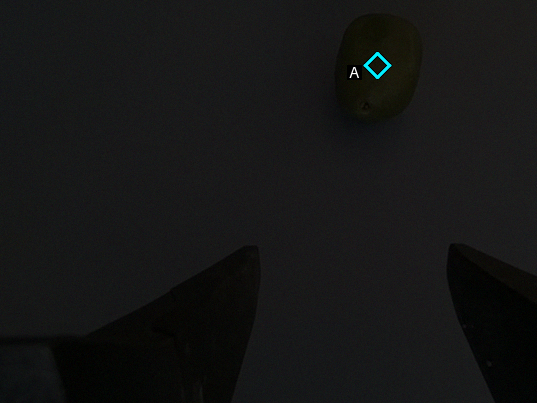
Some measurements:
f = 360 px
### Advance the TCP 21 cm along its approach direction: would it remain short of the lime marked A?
no

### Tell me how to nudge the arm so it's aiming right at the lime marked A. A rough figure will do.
right: 2 cm / up: 6 cm

